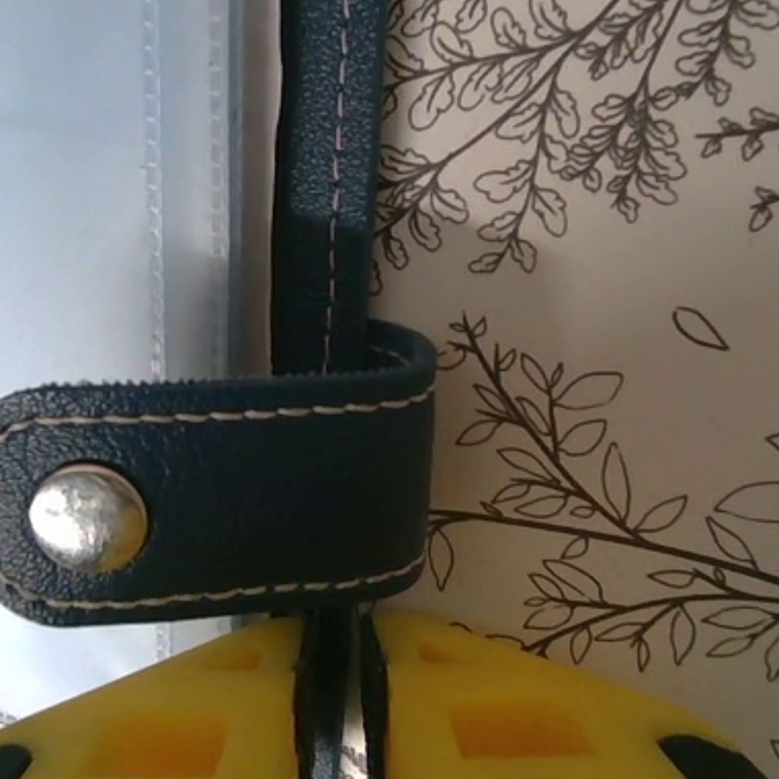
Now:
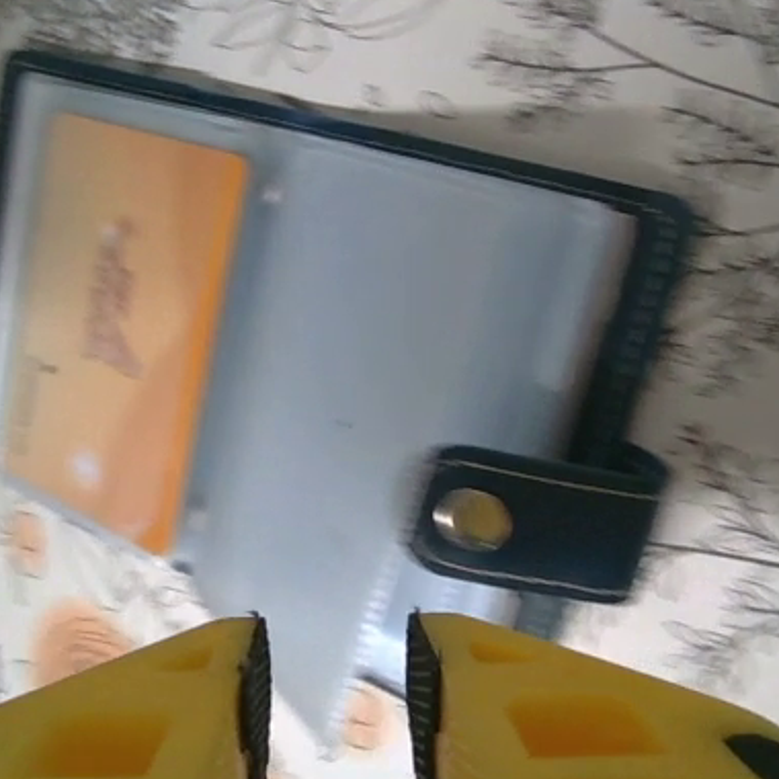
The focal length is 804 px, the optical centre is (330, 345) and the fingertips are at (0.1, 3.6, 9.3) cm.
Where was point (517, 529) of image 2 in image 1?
[159, 521]
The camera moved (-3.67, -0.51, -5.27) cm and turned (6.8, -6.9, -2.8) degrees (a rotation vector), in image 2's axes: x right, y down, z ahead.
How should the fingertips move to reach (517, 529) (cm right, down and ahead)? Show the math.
Match in image 1: (159, 521)
Lens distortion: small
Corrected for the turn = (159, 521) rotated by (-6.8, 6.9, 2.8) degrees = (243, 613)
Shift in x = 243 - 517 = -274 px
Pixels from centre = 243 - 330 = -87 px
Depth = (focal length * move right - pixels from centre * move ahead) / shift = (804 * (-3.67) - (-87) * (-5.27)) / (-274) = (-2950.68 - 458.49) / (-274) = -3409.17 / (-274) = 12.4 cm
Right of the camera = (x - centre x) * depth / focal length = (517 - 330) * 12.4 / 804 = 2.9 cm
Down from the camera = (y - centre y) * depth / focal length = (529 - 345) * 12.4 / 804 = 2.8 cm
From the fingertips = (right, down, depth) - fingertips = (2.9, 2.8, 12.4) - (0.1, 3.6, 9.3) = (2.8, -0.8, 3.1) cm
Would the fingertips close on that exact spot? no
